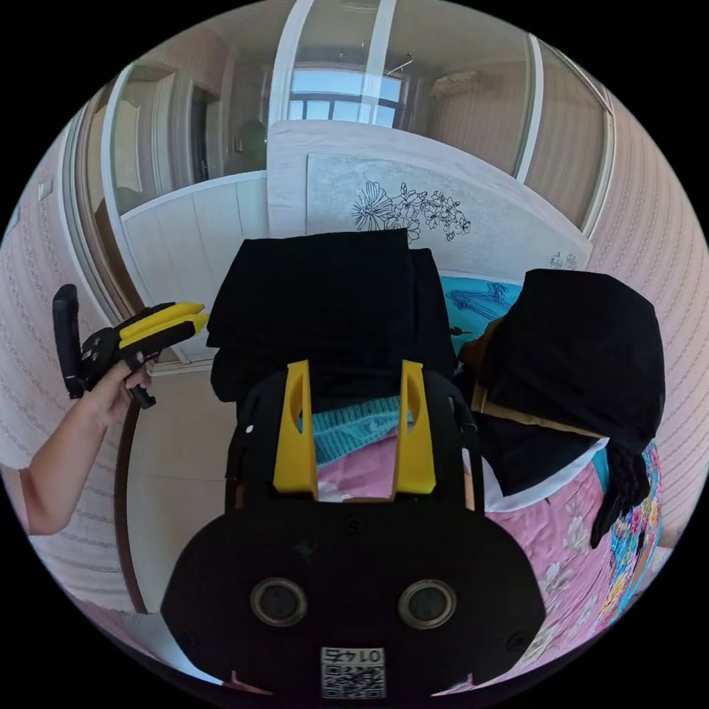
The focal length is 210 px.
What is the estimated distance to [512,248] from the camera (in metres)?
0.757

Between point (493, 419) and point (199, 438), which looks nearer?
point (493, 419)

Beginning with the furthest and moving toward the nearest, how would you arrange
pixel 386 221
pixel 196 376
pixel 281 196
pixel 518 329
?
pixel 196 376 > pixel 386 221 > pixel 281 196 > pixel 518 329

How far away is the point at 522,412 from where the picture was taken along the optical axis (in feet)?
0.714

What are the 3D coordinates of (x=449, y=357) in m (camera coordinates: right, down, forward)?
(0.141, -0.006, 0.294)

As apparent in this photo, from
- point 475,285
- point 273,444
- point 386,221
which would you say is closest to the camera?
point 273,444

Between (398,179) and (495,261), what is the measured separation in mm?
637

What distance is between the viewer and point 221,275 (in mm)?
743

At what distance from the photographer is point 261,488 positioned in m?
0.057

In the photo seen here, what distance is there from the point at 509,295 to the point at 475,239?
14.03 inches

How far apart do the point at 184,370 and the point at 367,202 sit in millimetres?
1460

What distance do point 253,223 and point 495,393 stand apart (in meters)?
0.887

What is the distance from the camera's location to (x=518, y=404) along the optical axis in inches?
8.65

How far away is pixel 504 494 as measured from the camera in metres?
0.218

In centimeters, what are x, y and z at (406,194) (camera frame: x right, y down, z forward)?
(16.8, -55.2, 54.2)

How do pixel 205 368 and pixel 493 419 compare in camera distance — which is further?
pixel 205 368

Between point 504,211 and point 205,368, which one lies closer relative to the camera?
point 504,211

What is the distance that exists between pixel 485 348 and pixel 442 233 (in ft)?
2.083

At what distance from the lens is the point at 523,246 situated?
75.0 centimetres

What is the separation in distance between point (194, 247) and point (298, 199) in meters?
0.492

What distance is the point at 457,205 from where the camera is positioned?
1.933 feet

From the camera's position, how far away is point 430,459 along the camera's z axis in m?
0.066

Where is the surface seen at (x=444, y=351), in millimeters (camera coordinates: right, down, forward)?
(132, -14, 291)
